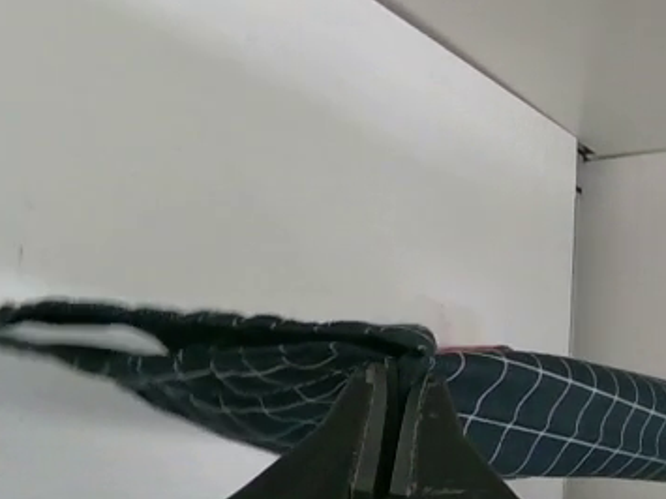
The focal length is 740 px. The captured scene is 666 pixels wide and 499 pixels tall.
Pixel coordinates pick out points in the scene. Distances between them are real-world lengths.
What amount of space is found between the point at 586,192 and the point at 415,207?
44.7cm

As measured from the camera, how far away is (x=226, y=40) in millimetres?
608

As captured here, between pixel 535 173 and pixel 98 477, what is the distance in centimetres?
66.3

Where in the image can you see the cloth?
(576,419)

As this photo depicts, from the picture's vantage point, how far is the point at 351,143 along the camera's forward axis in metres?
0.701

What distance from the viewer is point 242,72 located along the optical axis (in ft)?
2.025

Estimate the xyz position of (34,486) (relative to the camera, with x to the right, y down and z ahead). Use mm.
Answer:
(-184, 148, 473)

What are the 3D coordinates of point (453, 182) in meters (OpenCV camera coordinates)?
(0.134, -0.073, 0.814)

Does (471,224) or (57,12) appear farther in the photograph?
(471,224)

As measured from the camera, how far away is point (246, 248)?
0.601 m

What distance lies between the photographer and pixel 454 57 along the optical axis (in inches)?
32.86

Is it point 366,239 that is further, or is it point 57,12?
point 366,239

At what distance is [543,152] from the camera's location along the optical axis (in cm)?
97.0

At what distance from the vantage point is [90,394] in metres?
0.504

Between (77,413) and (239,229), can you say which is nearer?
(77,413)

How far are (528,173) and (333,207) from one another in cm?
36.5

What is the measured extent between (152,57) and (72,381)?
23.6 centimetres

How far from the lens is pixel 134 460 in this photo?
0.521 meters
